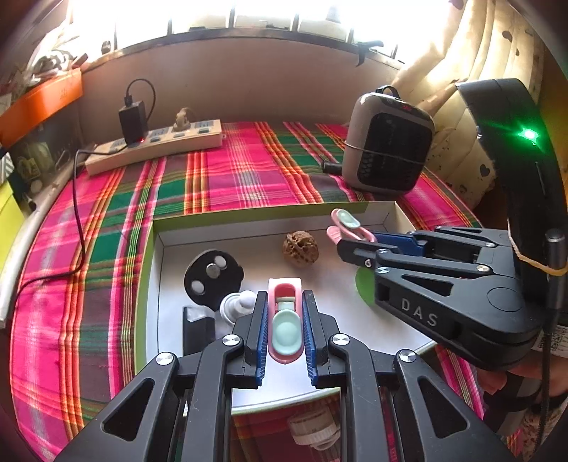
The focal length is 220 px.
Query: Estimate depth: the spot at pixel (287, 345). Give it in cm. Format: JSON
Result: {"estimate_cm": 9.3}
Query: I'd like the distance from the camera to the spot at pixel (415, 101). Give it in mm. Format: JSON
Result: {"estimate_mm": 399}
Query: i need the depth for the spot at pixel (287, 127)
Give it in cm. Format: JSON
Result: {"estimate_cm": 41.1}
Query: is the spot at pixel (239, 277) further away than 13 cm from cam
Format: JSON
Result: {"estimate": true}
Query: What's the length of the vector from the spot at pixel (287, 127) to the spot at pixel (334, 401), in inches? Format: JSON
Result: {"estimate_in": 17.9}
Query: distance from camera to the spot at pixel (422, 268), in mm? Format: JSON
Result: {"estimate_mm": 94}
